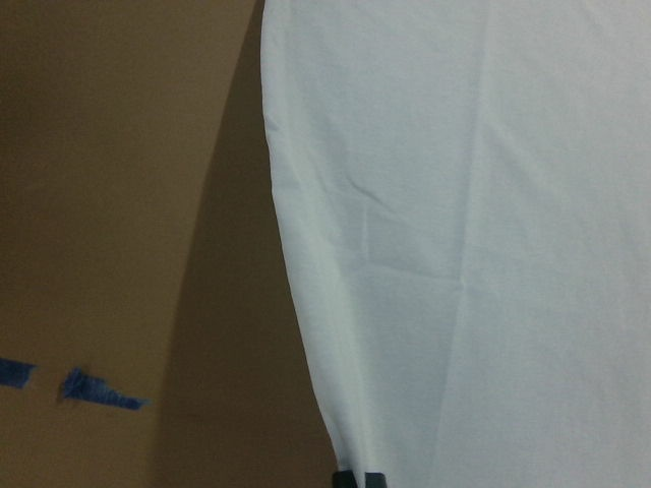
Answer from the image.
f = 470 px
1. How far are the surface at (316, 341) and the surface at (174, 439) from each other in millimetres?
81
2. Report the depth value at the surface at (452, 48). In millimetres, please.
291
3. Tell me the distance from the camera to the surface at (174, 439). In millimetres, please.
208
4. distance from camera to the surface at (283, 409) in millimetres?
224
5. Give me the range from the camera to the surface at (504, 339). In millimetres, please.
264
